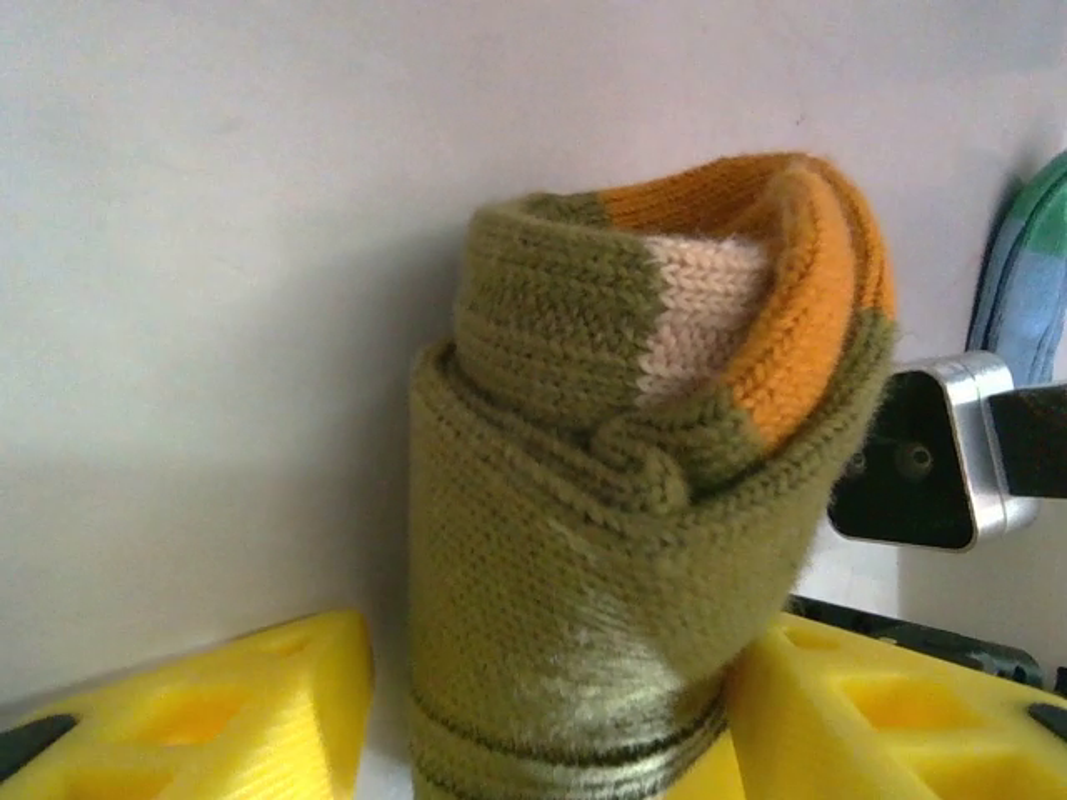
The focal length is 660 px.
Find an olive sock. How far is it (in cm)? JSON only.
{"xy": [599, 549], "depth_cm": 6.2}
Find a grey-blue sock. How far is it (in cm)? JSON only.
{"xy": [1022, 267], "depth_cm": 24.3}
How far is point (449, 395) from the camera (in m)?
0.071
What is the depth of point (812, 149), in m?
0.147
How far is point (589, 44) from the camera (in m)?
0.100
